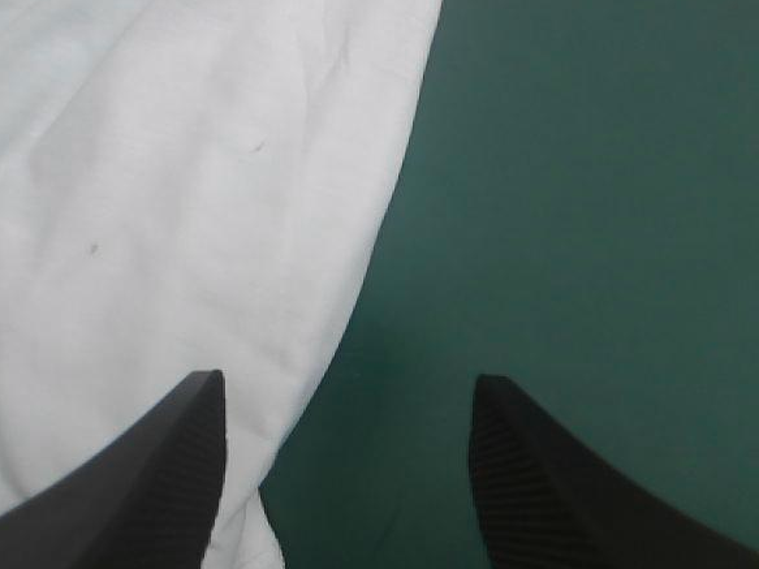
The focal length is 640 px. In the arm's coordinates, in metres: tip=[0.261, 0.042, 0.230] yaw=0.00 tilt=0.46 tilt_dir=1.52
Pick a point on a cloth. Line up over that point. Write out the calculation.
Cloth: pixel (164, 146)
Where the gripper would land: (333, 360)
Error right in the picture ≈ -0.073 m
Error up in the picture ≈ 0.089 m
Picture right, in the arm's axes = (cos(yaw), sin(yaw)) = (cos(0.00), sin(0.00)) = (1.000, 0.000)
Picture up, in the arm's axes = (-sin(yaw), cos(yaw)) = (0.000, 1.000)
Move = error right × picture right + error up × picture up = -0.073 × (1.000, 0.000) + 0.089 × (0.000, 1.000) = (-0.073, 0.089) m
Goal = tip + move = (0.261, 0.042) + (-0.073, 0.089) = (0.188, 0.131) m
Length of the move = √((-0.073)² + 0.089²) = 0.115 m
Lined up to begin with (within 0.02 m)? 0.115 ≥ 0.02, so no
